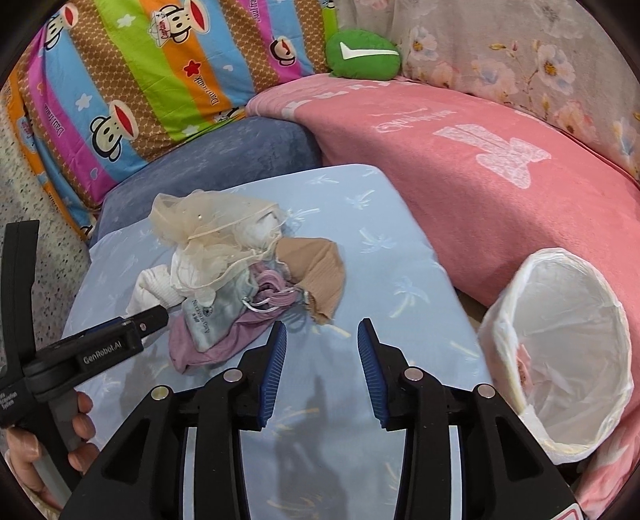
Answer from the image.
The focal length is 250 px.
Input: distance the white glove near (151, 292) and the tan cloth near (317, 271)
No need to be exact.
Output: 7 in
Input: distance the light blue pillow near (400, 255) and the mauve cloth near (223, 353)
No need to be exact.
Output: 9 in
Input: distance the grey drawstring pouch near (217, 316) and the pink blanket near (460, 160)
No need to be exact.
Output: 16 in
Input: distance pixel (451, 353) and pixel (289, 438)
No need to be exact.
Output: 6 in
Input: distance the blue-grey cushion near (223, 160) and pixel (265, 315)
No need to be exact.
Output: 21 in
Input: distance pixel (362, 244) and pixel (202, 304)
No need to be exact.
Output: 8 in
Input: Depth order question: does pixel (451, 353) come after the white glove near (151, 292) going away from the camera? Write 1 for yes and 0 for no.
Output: 0
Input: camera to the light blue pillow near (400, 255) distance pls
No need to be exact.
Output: 11 in
